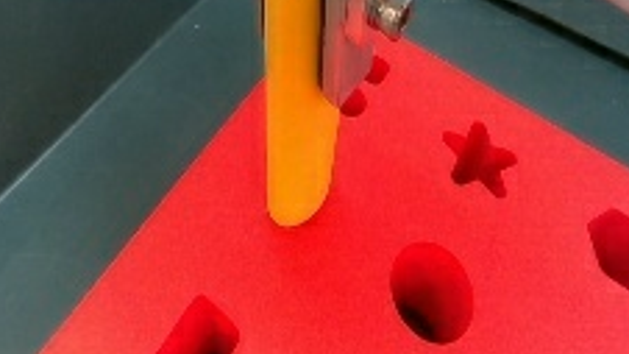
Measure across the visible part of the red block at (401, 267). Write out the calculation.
Real size ≈ 24.6 cm
Edge pixels: (112, 267), (624, 267)
Apparent size = 624 − 112 = 512 px
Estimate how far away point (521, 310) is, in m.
0.180
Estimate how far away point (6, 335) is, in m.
0.218
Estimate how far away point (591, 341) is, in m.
0.175
